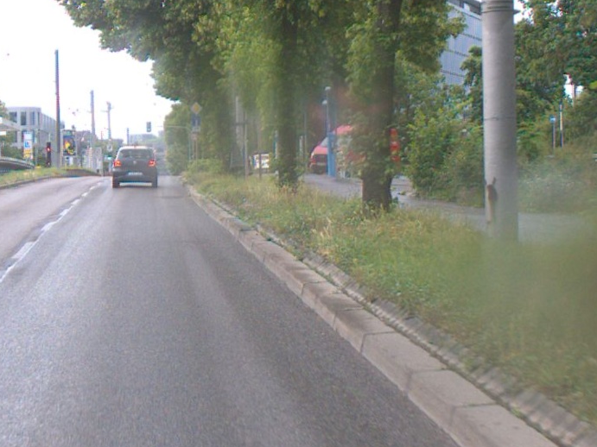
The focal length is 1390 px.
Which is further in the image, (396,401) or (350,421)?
(396,401)

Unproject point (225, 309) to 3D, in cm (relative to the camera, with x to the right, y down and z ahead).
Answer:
(-69, 77, 1314)

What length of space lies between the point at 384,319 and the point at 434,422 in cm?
314

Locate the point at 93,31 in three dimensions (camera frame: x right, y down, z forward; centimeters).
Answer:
(-744, -666, 5021)

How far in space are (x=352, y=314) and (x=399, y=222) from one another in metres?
6.68

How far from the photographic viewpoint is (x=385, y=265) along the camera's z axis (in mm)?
13791

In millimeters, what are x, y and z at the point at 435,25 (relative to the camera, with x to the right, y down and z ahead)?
(2734, -3790, 28178)

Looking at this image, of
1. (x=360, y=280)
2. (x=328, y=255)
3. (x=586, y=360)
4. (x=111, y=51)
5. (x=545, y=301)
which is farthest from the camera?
(x=111, y=51)

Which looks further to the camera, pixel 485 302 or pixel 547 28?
pixel 547 28

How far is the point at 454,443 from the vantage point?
7.64 metres

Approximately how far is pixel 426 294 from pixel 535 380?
330cm

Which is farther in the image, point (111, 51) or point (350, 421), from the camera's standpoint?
point (111, 51)

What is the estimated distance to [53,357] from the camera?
1035 cm

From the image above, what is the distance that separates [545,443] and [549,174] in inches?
826

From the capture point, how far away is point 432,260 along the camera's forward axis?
14188 mm

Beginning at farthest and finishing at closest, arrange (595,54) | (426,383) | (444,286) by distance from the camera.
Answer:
(595,54), (444,286), (426,383)

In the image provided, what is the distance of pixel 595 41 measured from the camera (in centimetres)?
6533

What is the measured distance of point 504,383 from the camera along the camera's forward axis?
8051 mm

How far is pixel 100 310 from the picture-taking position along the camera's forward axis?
515 inches

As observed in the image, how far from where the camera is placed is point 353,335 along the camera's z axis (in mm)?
11125

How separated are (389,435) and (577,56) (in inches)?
2276

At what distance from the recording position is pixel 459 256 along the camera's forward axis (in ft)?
47.5

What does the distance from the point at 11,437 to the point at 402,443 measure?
211 centimetres
